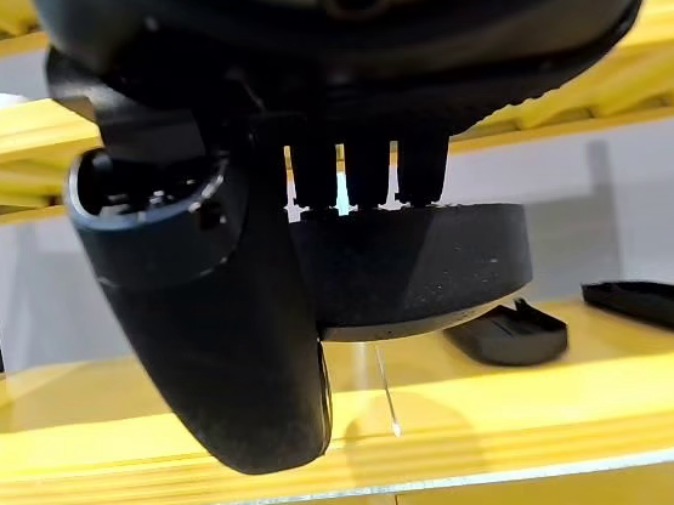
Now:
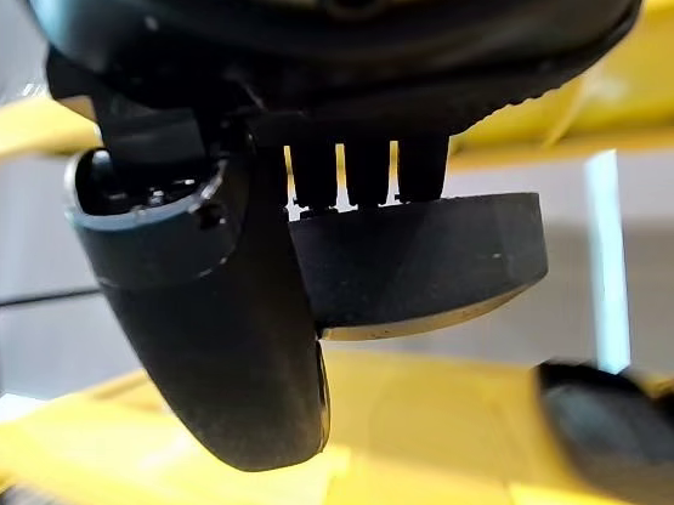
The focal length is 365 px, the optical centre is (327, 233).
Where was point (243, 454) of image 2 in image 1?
on the gripper
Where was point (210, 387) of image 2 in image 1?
on the gripper
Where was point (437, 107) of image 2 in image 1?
on the gripper
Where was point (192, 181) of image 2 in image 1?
on the gripper
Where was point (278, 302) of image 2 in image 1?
on the gripper
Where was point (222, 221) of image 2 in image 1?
on the gripper
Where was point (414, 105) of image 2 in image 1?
on the gripper
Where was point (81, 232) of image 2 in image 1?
on the gripper
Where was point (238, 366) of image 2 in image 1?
on the gripper
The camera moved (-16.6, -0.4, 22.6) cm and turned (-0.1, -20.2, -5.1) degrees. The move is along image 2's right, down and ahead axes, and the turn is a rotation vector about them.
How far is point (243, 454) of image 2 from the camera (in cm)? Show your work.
Same point in image 1: it moves with the camera, so can't triangulate
Estimated depth ≈ 7.0 cm
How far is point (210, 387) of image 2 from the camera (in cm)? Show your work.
Same point in image 1: it moves with the camera, so can't triangulate
Estimated depth ≈ 6.1 cm
